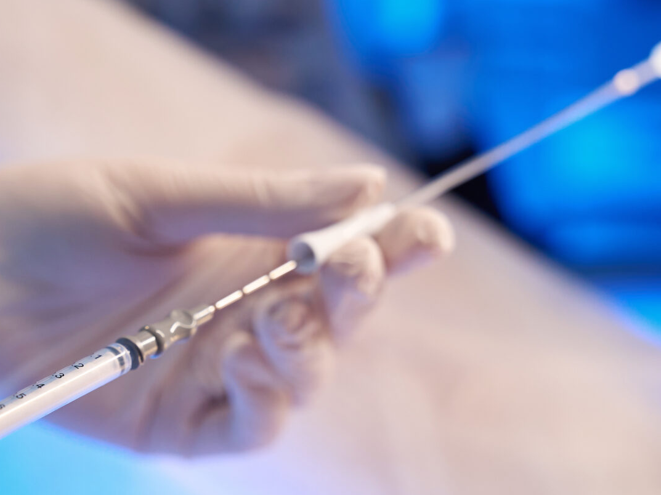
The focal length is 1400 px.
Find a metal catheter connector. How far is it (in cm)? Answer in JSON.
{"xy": [166, 332], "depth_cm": 30.8}
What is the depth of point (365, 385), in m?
0.442
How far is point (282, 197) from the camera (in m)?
0.347
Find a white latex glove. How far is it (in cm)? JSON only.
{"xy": [76, 290], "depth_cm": 37.2}
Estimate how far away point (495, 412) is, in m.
0.429
